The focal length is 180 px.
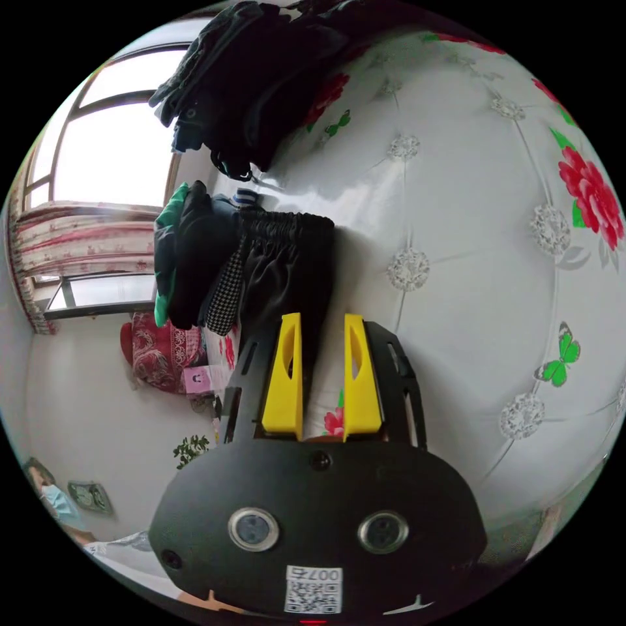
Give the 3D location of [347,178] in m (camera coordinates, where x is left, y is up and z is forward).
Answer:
(-0.054, 0.204, 0.219)

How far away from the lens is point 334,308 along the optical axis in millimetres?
253

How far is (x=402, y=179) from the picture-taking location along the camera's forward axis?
15.8cm

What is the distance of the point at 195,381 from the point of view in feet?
5.09

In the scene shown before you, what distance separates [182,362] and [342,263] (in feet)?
6.52

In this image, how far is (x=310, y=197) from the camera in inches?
11.38

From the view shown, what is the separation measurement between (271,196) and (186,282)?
1.077ft

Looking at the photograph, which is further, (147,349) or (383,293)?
(147,349)

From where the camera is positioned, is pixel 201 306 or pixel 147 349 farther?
pixel 147 349

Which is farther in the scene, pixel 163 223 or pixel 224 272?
pixel 224 272

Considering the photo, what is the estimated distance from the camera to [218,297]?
1.818 ft

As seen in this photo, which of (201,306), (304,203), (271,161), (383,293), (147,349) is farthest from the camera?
(147,349)

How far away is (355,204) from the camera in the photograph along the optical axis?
214mm

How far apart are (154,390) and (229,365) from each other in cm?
184.3

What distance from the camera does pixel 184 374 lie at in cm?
154.9

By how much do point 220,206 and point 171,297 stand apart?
0.30m

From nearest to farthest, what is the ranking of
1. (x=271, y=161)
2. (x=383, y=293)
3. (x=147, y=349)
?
(x=383, y=293) → (x=271, y=161) → (x=147, y=349)

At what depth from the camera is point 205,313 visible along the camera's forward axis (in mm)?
584

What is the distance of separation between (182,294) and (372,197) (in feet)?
1.77

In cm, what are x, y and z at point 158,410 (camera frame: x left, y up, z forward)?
(178.6, -106.2, 157.1)

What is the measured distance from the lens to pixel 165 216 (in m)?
0.33

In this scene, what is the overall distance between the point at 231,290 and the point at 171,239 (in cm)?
25.7

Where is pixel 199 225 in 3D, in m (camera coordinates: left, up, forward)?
(0.241, 0.204, 0.329)
